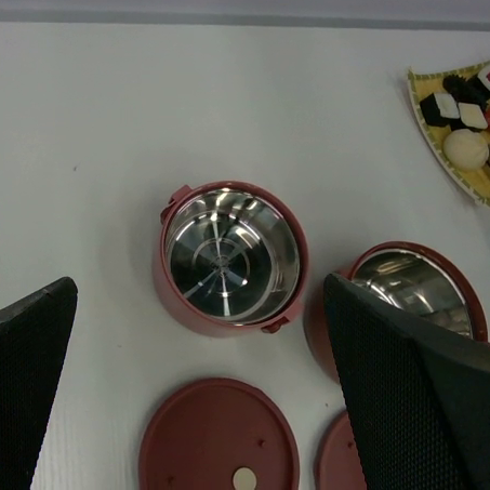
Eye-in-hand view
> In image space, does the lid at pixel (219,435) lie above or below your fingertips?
In the picture, the lid at pixel (219,435) is below the fingertips.
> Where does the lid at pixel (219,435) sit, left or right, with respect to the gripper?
Right, that's it.
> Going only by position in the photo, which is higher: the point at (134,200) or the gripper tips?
In the photo, the point at (134,200) appears higher than the gripper tips.
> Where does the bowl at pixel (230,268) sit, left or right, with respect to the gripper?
Right, that's it.
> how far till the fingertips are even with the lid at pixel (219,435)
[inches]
It's 0.9 inches.
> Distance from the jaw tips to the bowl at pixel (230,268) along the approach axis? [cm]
Estimated 17.2 centimeters.
